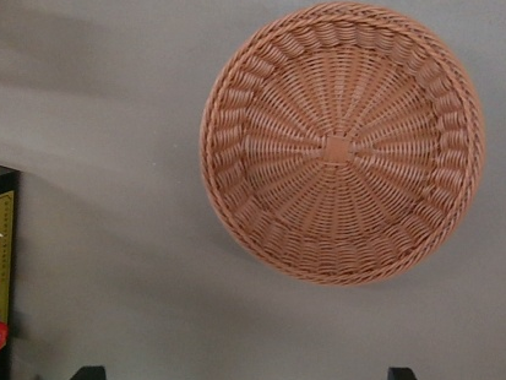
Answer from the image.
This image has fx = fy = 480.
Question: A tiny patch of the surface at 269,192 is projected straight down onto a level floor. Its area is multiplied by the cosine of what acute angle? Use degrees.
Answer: roughly 2 degrees

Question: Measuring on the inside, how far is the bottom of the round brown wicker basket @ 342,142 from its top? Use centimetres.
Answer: roughly 4.9 cm

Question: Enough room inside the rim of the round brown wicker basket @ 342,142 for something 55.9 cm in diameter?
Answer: no

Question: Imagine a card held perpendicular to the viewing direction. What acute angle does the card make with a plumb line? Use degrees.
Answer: roughly 73 degrees

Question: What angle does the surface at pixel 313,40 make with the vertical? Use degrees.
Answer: roughly 34 degrees

